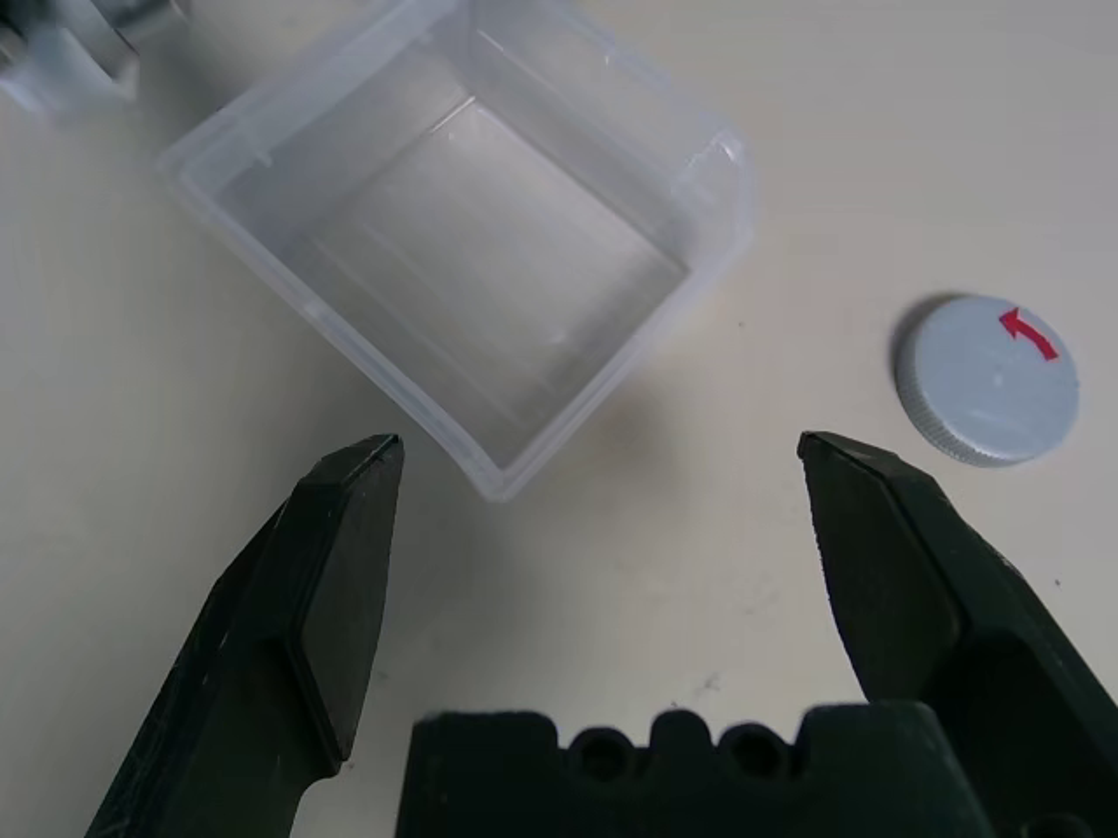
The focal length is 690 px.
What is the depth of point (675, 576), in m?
0.174
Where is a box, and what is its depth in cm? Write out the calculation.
Pixel: (465, 264)
Edge pixels: (326, 39), (641, 346)
Apparent span = √((641 − 326)² + (346 − 39)²) = 440 px
True span ≈ 13.1 cm
Distance from the camera = focal length × true span / apparent span = 690 × 13.1 / 440 = 20.5 cm
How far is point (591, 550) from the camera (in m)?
0.175
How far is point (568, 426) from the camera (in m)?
0.182
